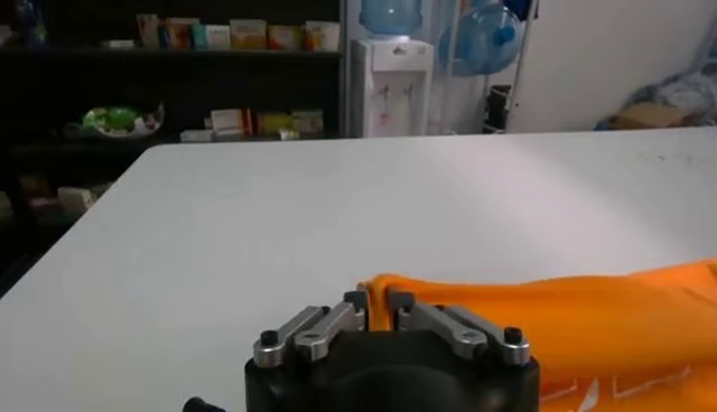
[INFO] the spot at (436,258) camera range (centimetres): 36
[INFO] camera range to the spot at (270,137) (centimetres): 171
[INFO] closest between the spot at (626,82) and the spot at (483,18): spot at (483,18)
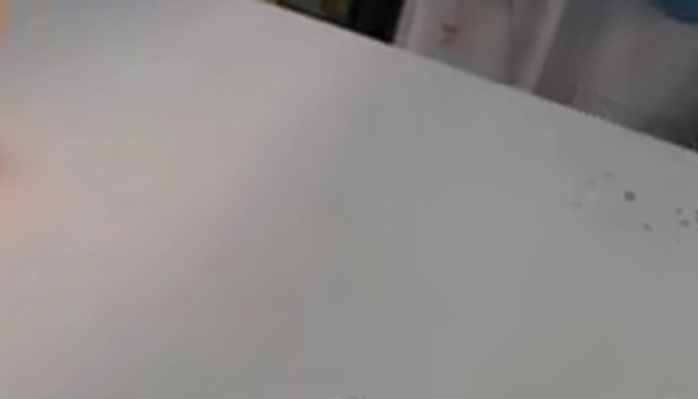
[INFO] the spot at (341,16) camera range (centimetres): 187
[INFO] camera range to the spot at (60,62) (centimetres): 52
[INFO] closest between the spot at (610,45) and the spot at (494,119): spot at (494,119)
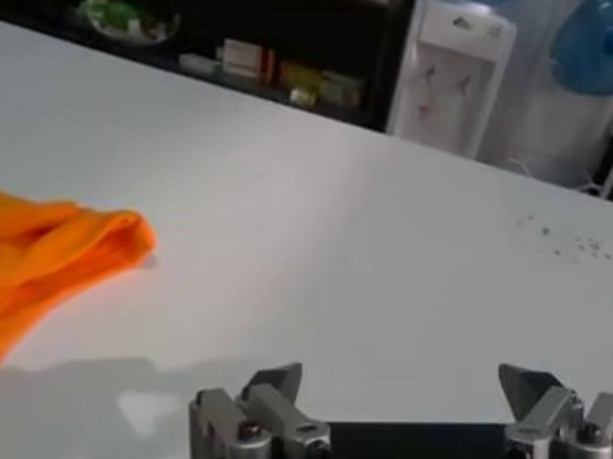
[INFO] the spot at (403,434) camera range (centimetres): 15
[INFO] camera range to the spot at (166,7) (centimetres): 203
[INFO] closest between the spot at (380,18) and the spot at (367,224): spot at (367,224)
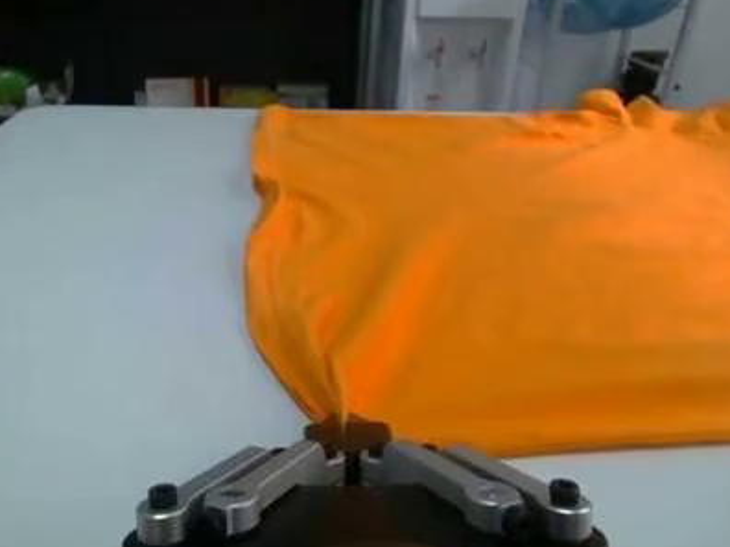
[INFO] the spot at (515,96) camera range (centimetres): 193
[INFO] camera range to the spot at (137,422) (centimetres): 23
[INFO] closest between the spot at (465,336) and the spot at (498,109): spot at (465,336)
